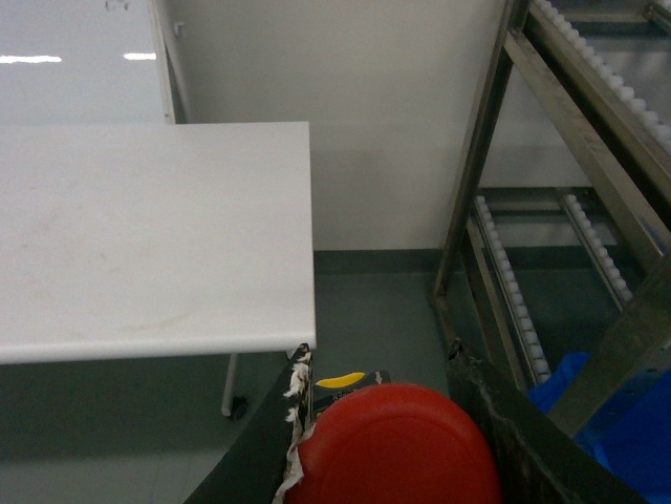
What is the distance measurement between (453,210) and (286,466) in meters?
1.127

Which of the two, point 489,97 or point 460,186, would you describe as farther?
point 460,186

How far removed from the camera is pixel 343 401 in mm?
75

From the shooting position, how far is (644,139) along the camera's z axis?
1.831ft

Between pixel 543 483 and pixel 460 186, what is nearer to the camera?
pixel 543 483

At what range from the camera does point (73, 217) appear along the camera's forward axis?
0.557 m

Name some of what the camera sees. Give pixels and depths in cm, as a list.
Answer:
- red button (394, 446): 6.9 cm

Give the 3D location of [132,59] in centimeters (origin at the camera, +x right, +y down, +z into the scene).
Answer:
(-36.2, -34.9, 71.9)

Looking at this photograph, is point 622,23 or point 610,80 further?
point 622,23

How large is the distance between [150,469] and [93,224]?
2.361 feet

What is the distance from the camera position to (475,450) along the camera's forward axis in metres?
0.072

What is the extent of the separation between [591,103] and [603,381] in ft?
1.339

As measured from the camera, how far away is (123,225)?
21.58 inches

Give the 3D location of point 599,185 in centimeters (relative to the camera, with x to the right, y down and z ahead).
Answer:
(33.2, -10.2, 55.0)

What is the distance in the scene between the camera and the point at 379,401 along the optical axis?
7.2 cm

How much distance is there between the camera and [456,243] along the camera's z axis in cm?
116.1

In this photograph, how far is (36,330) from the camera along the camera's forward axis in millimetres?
430

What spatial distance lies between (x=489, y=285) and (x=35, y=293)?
0.908m
